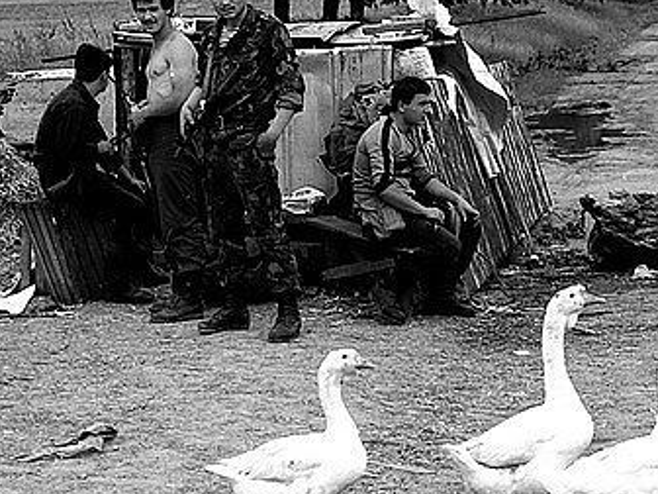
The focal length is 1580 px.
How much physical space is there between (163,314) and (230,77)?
1.89m

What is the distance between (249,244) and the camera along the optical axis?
34.6 ft

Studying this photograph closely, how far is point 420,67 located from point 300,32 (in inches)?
57.2

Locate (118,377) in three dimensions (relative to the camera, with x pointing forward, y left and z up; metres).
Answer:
(9.63, 1.28, -0.79)

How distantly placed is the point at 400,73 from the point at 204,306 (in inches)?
101

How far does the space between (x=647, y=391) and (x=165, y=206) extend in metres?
3.69

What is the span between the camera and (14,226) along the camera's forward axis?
14685 mm

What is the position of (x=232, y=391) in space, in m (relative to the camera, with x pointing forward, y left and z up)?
(9.17, 0.56, -0.83)

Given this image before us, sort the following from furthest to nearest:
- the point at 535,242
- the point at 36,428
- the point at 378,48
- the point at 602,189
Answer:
the point at 602,189 → the point at 535,242 → the point at 378,48 → the point at 36,428

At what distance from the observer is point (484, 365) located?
404 inches

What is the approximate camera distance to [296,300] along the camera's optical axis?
10688 mm

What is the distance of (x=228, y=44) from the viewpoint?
10307mm

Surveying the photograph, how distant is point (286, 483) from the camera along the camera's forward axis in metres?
6.58

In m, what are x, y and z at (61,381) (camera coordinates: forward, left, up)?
(9.59, 1.62, -0.81)

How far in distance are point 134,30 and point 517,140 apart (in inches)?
166

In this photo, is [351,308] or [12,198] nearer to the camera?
[351,308]

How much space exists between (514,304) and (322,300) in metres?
1.53

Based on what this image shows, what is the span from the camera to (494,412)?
909 centimetres

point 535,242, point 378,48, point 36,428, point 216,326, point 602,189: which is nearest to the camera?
point 36,428

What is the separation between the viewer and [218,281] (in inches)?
443

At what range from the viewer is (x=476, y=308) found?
38.8ft

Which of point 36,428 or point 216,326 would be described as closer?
point 36,428
